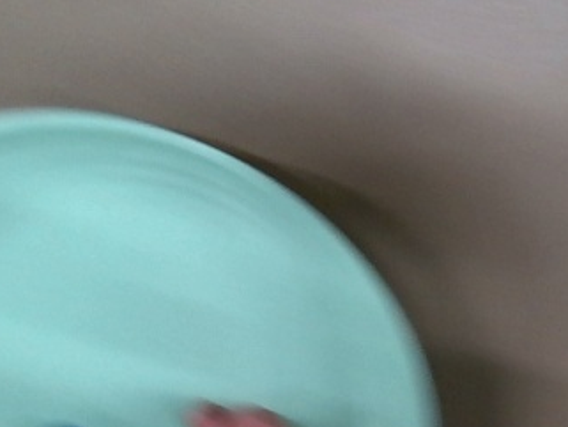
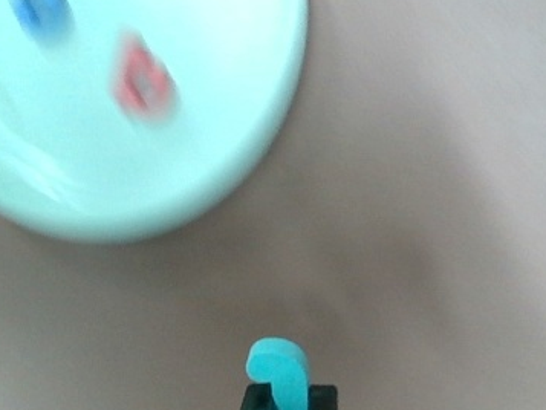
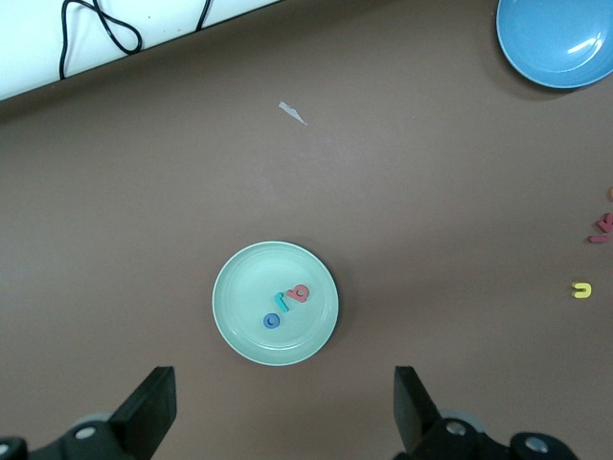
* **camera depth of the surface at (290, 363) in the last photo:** 57.7 cm
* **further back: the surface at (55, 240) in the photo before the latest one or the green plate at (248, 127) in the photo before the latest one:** the surface at (55, 240) in the photo before the latest one
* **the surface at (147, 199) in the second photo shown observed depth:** 26.6 cm
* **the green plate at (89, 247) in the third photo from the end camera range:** 22.1 cm
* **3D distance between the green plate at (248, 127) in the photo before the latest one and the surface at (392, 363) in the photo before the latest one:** 12.5 cm
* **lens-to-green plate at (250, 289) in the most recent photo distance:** 59.5 cm
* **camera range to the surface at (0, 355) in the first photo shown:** 23.5 cm
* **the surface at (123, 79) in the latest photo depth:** 58.6 cm
